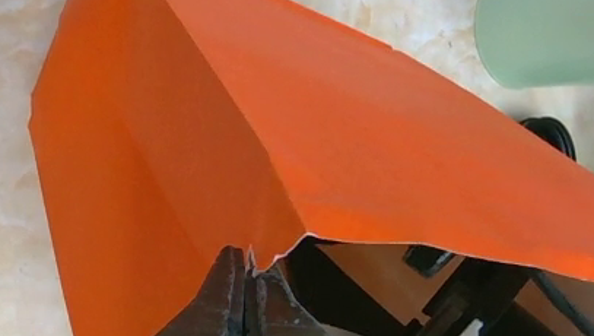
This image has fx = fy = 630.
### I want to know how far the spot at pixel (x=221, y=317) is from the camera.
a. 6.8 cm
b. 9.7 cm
b. 9.7 cm

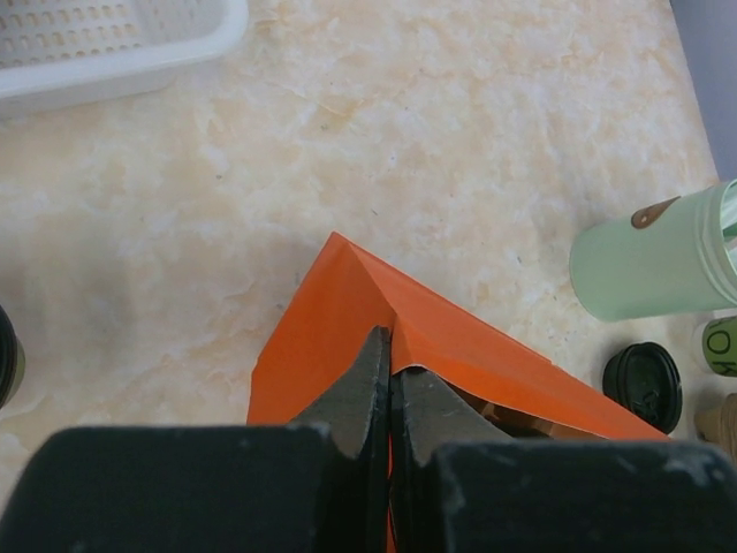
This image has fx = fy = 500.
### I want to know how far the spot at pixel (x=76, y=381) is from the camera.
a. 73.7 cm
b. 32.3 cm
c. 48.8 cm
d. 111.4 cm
b. 32.3 cm

